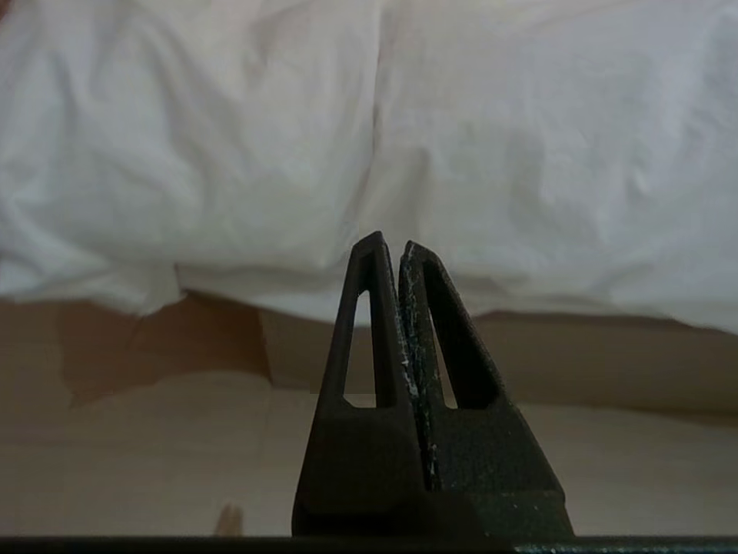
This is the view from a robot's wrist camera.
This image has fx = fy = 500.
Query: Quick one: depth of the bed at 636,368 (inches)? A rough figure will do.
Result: Roughly 32 in
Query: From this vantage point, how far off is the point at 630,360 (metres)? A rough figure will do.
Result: Roughly 0.79 m
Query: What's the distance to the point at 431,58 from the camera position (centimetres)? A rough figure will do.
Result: Roughly 45 cm
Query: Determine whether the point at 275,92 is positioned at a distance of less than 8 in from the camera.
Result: No
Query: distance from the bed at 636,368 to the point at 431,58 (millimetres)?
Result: Roughly 625 mm
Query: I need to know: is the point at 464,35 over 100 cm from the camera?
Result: No
